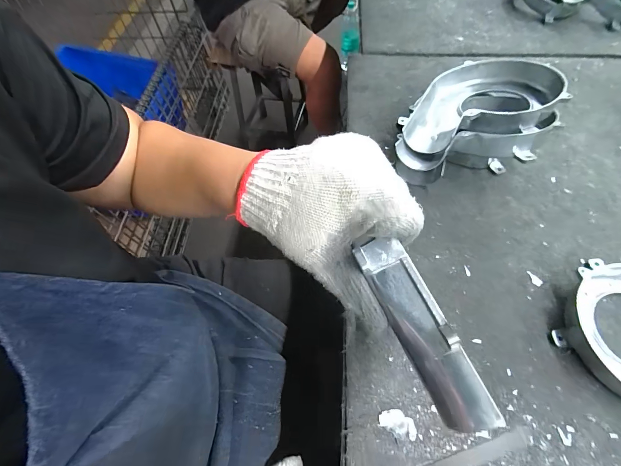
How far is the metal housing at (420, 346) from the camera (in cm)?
18.7
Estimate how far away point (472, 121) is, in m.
0.362
